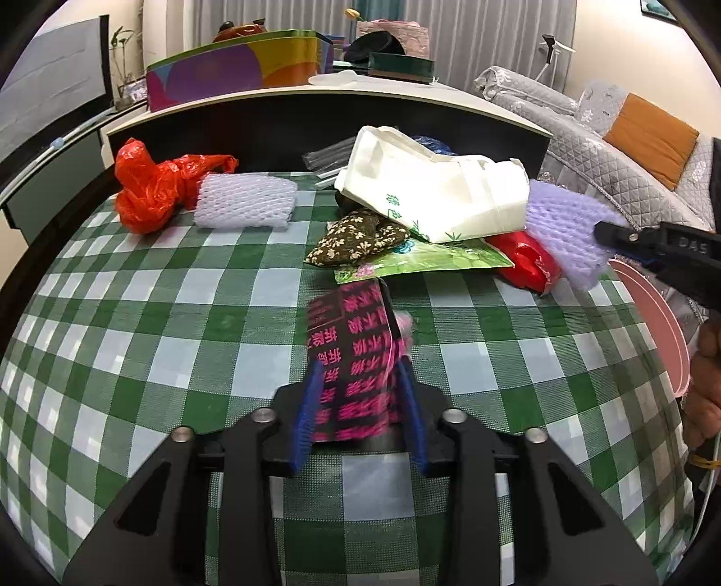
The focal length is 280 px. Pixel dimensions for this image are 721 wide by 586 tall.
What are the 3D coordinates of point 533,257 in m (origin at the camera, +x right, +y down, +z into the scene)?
(0.129, -0.028, 0.177)

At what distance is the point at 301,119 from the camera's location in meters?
0.24

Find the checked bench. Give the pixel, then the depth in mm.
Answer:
[189, 315], 153 mm

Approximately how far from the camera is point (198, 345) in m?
0.14

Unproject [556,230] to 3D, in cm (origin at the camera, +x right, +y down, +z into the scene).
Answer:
(15.0, -4.9, 17.1)

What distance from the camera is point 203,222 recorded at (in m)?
0.20

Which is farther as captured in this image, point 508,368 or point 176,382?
point 508,368

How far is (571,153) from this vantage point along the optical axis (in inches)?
26.41

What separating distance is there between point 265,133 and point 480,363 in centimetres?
29.3

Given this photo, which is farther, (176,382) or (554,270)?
(554,270)

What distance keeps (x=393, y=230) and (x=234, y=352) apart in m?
0.12

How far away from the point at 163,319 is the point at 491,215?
23.3 cm

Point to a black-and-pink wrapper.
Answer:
[352, 355]

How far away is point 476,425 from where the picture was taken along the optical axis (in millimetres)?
69

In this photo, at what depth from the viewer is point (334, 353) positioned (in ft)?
0.41

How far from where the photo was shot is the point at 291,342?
0.489 feet

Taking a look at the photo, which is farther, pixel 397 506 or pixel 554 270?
pixel 554 270

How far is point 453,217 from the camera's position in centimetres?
18.3

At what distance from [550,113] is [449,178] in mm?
1264
